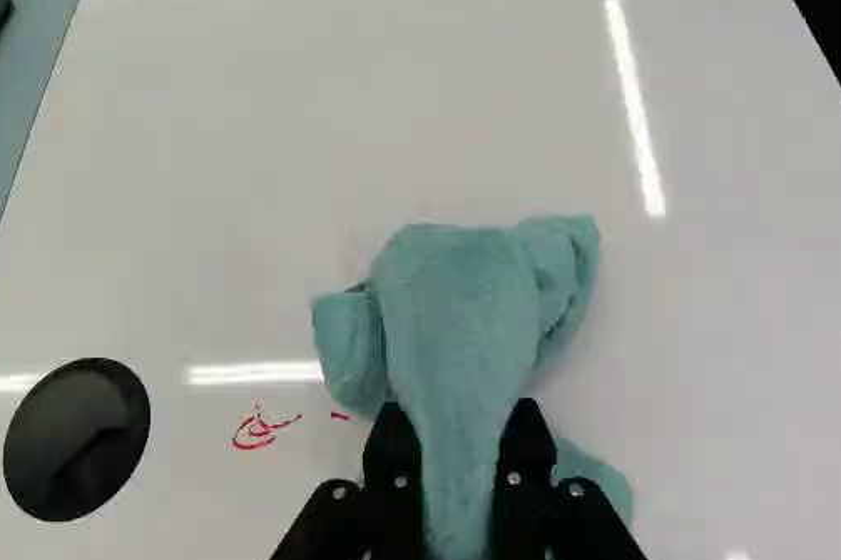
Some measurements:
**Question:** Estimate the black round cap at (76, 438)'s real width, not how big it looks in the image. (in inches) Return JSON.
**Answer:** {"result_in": 3.6}

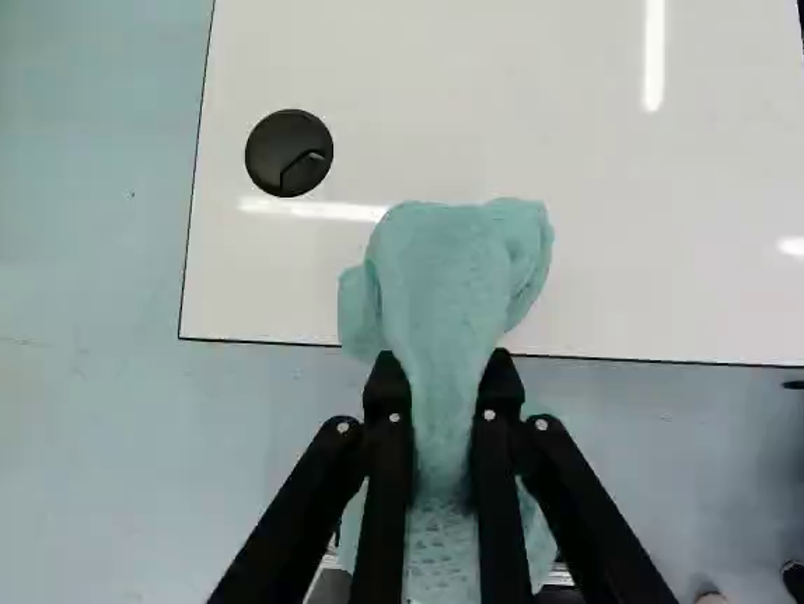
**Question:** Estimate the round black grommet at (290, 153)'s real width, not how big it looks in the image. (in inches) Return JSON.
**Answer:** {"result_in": 3.5}

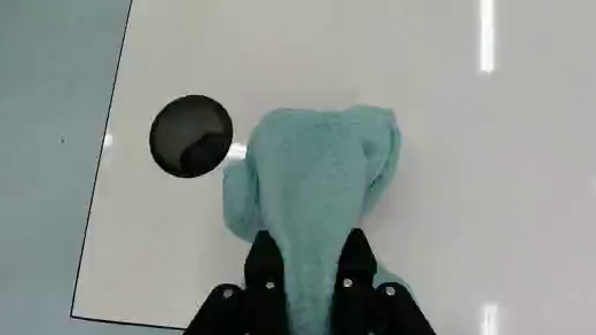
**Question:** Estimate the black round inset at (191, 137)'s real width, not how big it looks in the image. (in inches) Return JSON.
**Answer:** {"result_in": 3.5}

